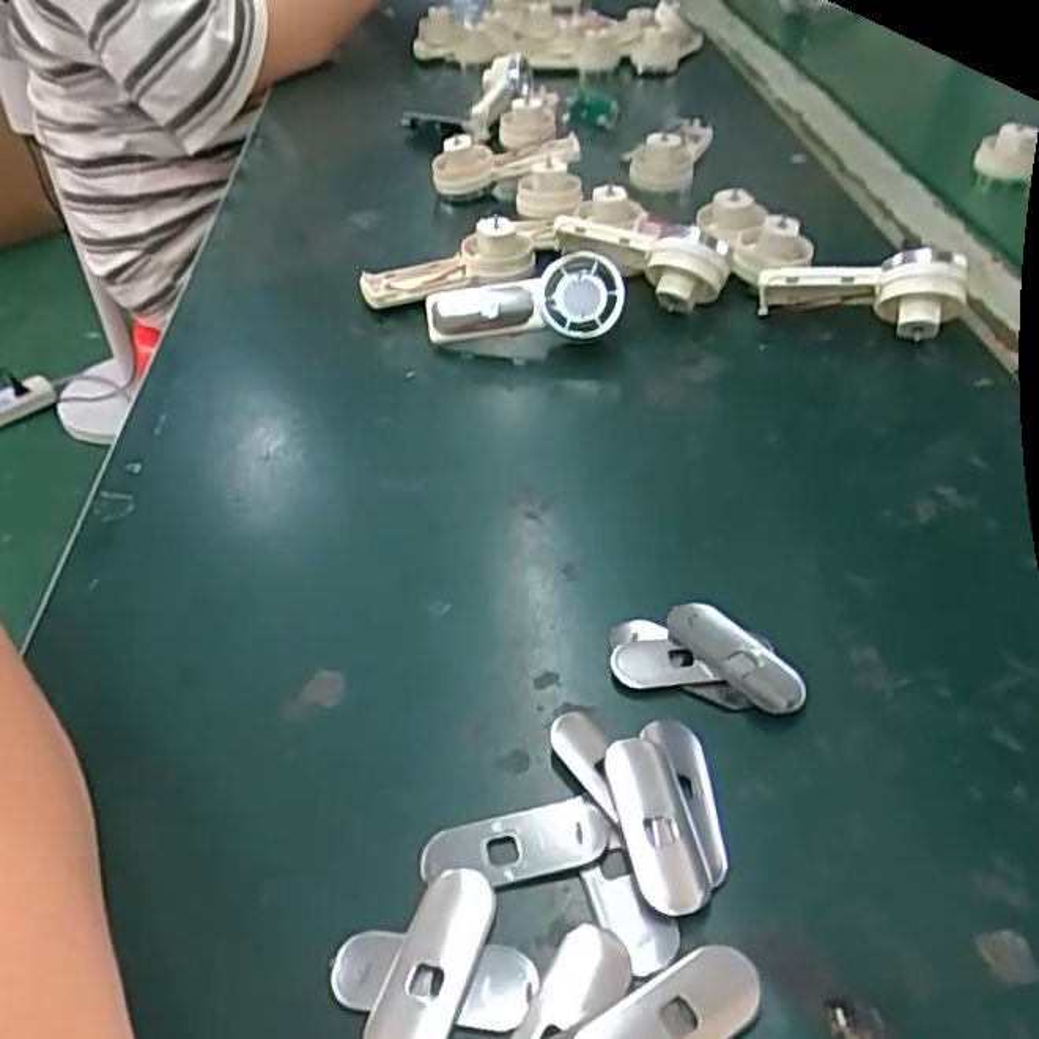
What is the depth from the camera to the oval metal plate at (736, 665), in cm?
28.3
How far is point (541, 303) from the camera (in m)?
0.422
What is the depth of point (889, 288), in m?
0.420
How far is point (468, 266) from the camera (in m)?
0.463
